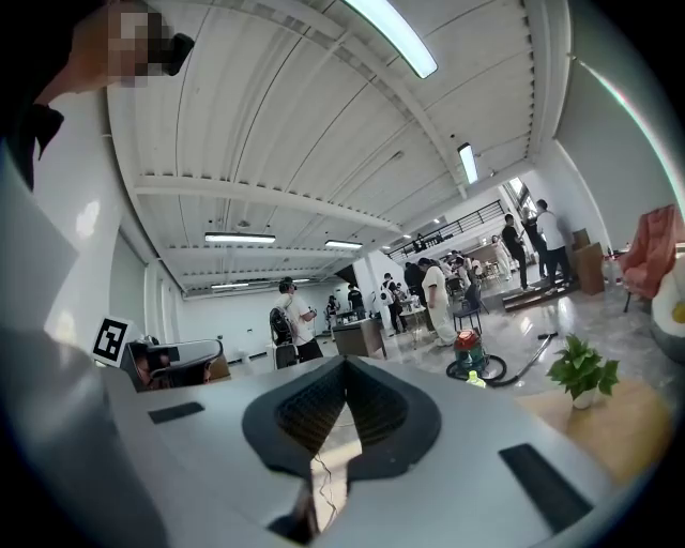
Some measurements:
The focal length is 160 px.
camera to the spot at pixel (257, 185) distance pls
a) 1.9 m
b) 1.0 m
a
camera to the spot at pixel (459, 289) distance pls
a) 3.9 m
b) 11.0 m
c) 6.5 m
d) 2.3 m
a
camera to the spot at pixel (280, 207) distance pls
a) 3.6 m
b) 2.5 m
b
